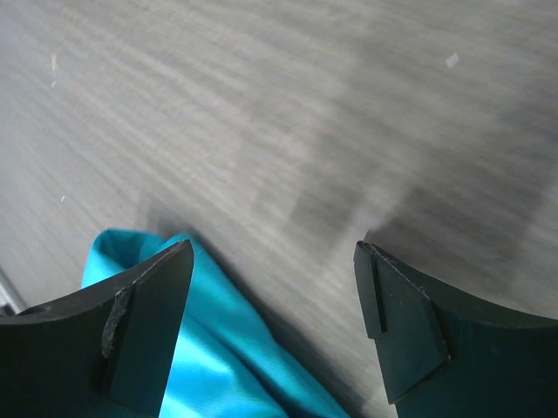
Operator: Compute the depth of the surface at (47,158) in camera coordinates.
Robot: 31.0 cm.
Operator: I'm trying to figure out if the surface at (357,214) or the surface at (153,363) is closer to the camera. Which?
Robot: The surface at (153,363).
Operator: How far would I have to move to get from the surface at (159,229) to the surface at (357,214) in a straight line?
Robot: 14.5 cm.
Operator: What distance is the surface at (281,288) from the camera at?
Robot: 18.3 cm.
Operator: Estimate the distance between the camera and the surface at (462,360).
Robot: 6.6 cm.
